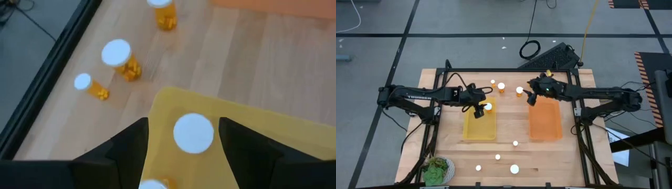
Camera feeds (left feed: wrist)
The true width of the cap located at (193, 132) is 4.4 centimeters.
The distance from the camera to the cap located at (193, 132) is 18.8 centimeters.
